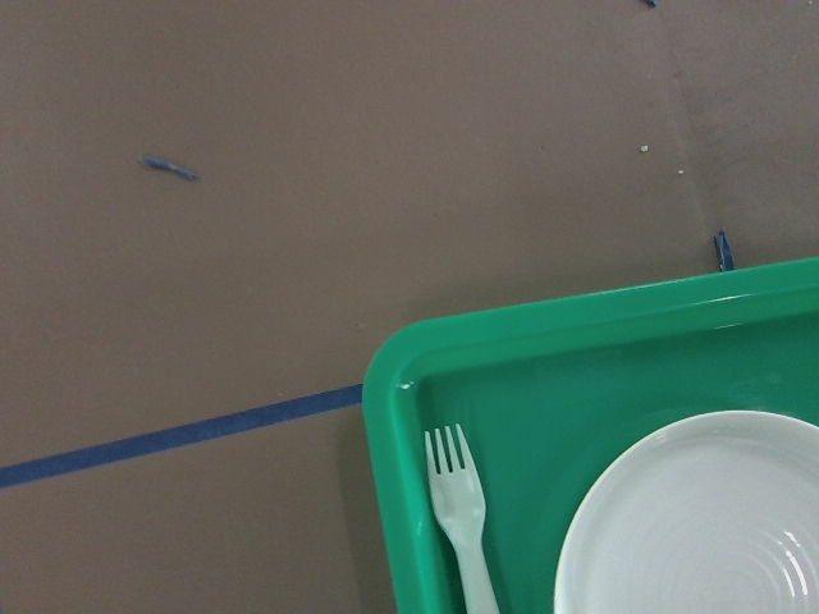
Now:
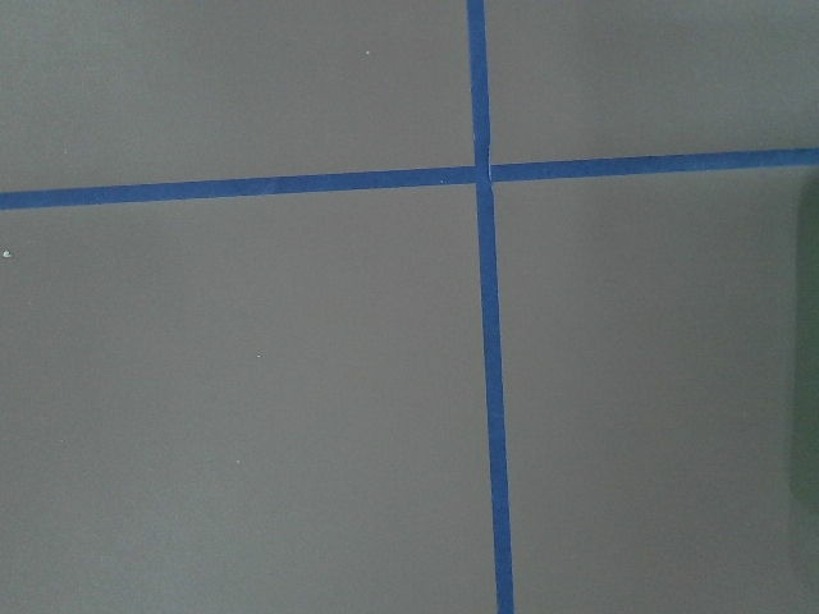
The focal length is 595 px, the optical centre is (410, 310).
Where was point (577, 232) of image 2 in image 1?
[105, 525]
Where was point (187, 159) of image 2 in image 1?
out of view
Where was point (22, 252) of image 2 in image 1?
out of view
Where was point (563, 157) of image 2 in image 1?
[76, 443]
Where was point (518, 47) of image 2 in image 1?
[12, 330]
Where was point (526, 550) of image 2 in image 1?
out of view
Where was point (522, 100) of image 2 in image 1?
[23, 386]
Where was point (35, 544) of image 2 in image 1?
out of view
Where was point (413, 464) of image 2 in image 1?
out of view
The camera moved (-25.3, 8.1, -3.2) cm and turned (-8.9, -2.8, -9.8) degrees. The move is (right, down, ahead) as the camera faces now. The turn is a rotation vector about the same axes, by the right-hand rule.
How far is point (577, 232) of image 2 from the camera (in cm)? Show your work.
Same point in image 1: (105, 525)
Lens distortion: small
Without the rotation = (105, 525) rotated by (8.9, 2.8, 9.8) degrees = (128, 373)
Shift in x = 128 - 577 = -449 px
Pixels from centre = 128 - 410 = -282 px
Depth = (focal length * move right - pixels from centre * move ahead) / shift = (595 * (-25.3) - (-282) * (-3.2)) / (-449) = (-15053.5 - 902.4) / (-449) = -15955.9 / (-449) = 35.5 cm
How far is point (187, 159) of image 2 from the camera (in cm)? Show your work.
Same point in image 1: out of view, so can't triangulate
Estimated depth ~ 35.7 cm
